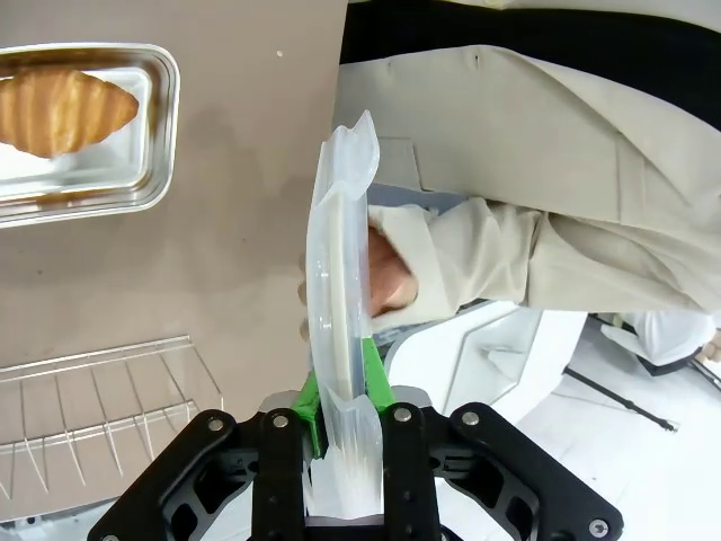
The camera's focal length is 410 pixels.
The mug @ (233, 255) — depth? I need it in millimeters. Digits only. Not in the image.
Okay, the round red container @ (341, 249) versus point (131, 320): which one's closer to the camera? Round red container not found.
Where in the image do you see any uncovered container, and how far from the camera (in millimeters)? (124, 158), 302 millimeters
